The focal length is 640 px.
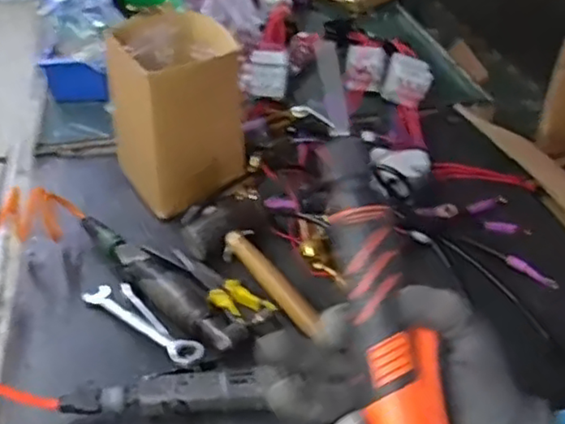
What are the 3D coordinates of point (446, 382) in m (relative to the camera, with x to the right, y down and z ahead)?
(0.097, 0.100, 0.380)

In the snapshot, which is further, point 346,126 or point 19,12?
point 19,12

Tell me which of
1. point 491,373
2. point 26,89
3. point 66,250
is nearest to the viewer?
point 491,373

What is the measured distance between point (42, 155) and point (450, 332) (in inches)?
30.97

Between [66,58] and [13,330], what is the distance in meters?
0.522

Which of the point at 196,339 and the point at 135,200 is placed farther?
the point at 135,200

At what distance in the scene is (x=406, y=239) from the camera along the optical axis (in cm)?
80.5

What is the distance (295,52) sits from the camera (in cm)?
122.1

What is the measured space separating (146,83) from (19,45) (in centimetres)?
62.7

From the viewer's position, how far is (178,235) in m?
0.834

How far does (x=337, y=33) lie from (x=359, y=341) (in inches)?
37.22

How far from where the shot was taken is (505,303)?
75.0 cm

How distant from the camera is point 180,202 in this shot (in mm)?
858

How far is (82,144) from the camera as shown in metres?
0.998

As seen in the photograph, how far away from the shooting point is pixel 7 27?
127.8cm

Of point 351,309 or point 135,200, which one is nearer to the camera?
point 351,309

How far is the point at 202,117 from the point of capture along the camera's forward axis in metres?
0.805

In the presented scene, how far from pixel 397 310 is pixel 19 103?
3.184 feet

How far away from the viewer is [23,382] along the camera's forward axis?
2.170ft

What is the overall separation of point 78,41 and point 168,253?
453 mm

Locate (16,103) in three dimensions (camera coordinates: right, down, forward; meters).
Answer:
(-0.477, -0.194, 1.143)

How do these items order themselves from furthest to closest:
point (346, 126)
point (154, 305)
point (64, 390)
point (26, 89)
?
point (26, 89)
point (346, 126)
point (154, 305)
point (64, 390)

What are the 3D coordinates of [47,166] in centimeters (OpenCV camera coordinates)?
(-35.9, -7.0, 97.3)
